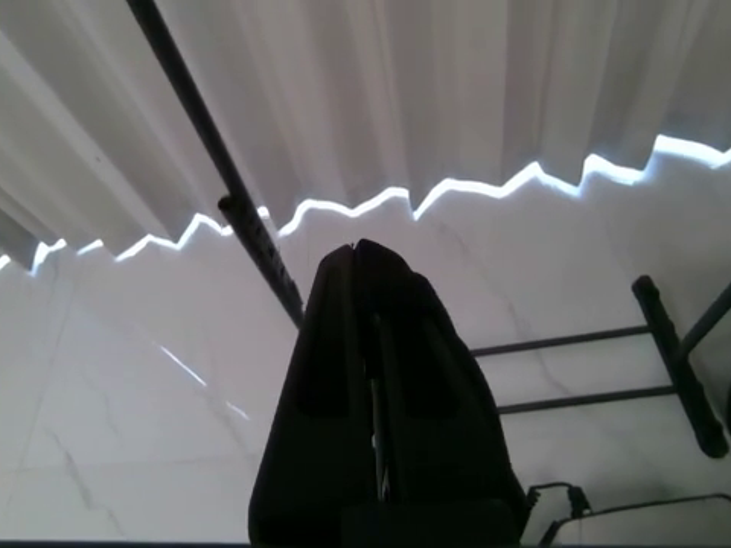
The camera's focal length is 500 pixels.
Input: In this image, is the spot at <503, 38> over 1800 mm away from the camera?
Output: no
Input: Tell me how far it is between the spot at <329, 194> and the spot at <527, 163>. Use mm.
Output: around 554 mm
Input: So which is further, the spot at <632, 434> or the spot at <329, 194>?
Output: the spot at <329, 194>
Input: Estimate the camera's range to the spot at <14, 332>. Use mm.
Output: around 1411 mm
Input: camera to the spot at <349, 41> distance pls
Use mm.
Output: around 1053 mm
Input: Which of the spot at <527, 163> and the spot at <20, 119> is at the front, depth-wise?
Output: the spot at <20, 119>
